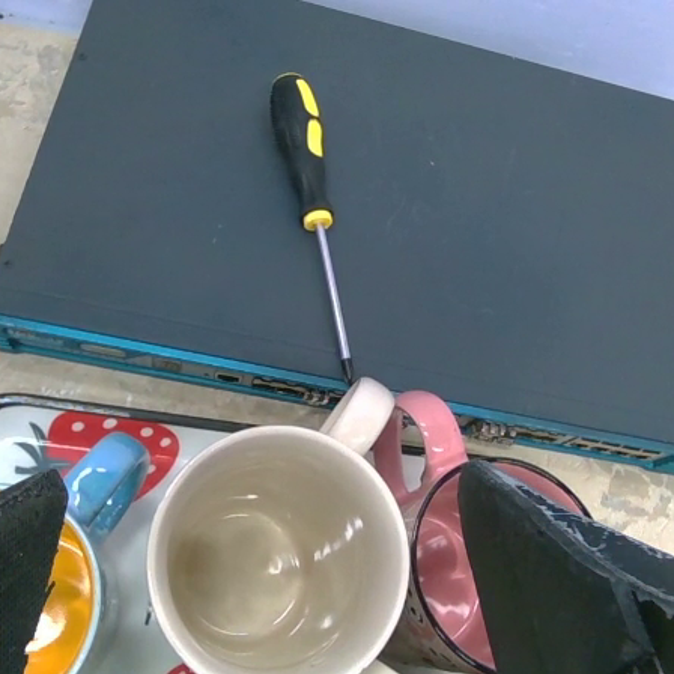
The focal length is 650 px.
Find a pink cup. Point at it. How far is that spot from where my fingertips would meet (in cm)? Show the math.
Where the fingertips would meet: pixel (265, 477), depth ~ 14.8 cm
Pink cup: pixel (438, 638), depth ~ 23.9 cm
Forward = object depth - fingertip depth = 23.9 - 14.8 = 9.1 cm
Right of the fingertips ~ 5.9 cm
Down from the fingertips ~ 7.6 cm
Distance = sqrt(forward**2 + right**2 + down**2) = sqrt(9.1**2 + 5.9**2 + 7.6**2) = 13.2 cm
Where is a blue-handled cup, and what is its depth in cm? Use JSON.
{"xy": [106, 477], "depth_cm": 26.1}
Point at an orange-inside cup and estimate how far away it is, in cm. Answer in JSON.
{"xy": [62, 632], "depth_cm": 22.7}
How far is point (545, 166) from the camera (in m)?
0.44
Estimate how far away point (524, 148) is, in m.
0.45
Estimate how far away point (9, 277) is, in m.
0.34
